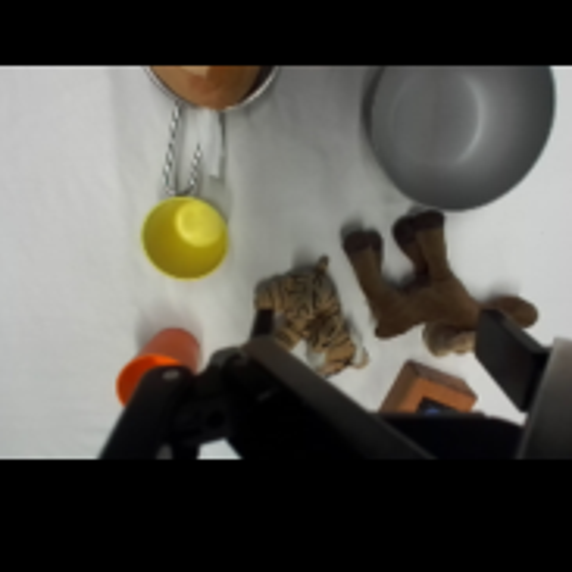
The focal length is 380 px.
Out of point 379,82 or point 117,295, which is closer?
point 379,82

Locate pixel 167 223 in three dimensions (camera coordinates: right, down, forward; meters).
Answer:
(-0.127, -0.067, 0.407)

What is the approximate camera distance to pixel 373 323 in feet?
1.582

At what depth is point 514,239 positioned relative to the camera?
1.481 ft

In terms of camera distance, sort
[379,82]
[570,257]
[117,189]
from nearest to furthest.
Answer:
1. [379,82]
2. [117,189]
3. [570,257]

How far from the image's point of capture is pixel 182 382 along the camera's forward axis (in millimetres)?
102

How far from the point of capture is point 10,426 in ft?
1.700

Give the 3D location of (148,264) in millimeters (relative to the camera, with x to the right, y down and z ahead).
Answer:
(-160, -26, 446)

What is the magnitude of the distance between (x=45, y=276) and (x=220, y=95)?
30.0 cm

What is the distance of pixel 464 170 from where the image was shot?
40.5 centimetres

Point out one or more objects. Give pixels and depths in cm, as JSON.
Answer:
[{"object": "deer", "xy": [426, 289], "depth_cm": 42.7}, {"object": "tan speckled plush", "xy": [314, 317], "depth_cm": 41.7}, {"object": "grey bowl", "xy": [457, 132], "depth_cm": 40.1}]

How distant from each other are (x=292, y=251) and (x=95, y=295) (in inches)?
9.40

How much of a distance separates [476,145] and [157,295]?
1.325 ft

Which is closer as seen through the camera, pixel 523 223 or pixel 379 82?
pixel 379 82

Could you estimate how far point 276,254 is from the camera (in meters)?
0.446

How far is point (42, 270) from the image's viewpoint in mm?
446

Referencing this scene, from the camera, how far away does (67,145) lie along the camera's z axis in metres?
0.400

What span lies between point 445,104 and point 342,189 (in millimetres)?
141
